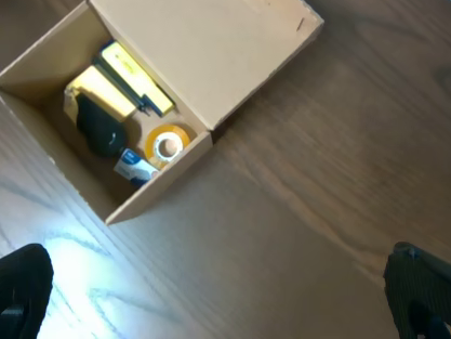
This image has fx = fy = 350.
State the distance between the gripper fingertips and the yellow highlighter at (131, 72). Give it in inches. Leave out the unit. 14.0
